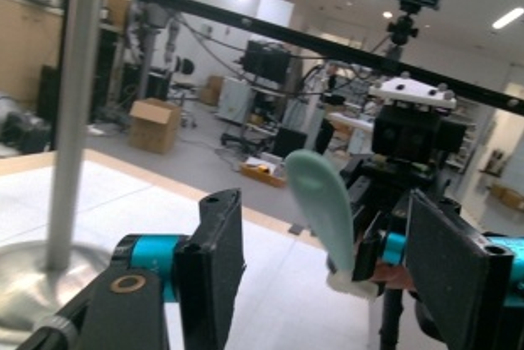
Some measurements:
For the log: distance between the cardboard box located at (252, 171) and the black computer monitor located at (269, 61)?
46.2 in
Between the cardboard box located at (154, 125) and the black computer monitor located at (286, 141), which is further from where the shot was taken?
the black computer monitor
